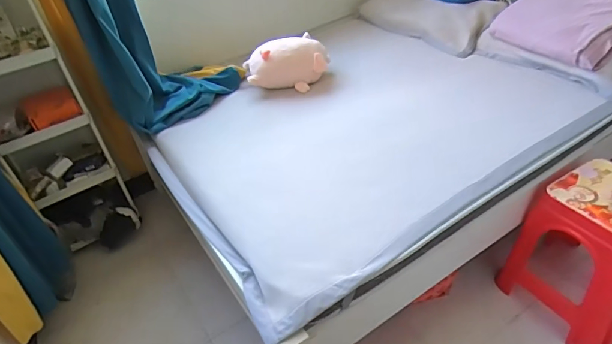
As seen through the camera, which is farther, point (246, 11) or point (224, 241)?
point (246, 11)

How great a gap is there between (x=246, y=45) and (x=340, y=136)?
1181 millimetres

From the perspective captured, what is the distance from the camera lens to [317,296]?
102.9 cm

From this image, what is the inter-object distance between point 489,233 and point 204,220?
3.063ft

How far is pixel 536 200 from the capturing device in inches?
54.48

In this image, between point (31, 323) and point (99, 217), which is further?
point (99, 217)

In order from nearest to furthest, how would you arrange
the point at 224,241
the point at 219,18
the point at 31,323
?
the point at 224,241
the point at 31,323
the point at 219,18

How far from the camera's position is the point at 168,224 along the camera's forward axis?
6.746ft

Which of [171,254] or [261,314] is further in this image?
[171,254]

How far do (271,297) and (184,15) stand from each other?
177.4 cm

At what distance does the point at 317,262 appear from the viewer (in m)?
1.167

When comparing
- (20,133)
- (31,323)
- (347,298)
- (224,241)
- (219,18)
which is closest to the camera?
(347,298)

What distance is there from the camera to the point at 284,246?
1.228m

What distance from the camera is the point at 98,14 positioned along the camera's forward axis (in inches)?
59.27

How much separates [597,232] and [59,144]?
2.078 metres

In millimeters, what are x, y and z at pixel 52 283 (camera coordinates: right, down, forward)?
(-963, 423, 1627)

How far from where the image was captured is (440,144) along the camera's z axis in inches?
62.52

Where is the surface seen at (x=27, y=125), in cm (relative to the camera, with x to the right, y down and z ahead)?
(-110.8, -18.5, 170.2)

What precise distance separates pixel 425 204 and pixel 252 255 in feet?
1.731

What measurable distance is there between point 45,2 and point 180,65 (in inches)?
30.81

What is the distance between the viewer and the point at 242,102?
187.5 centimetres

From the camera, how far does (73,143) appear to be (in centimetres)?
199.6

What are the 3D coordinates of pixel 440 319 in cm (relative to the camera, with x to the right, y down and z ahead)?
(46.6, 50.9, 148.0)
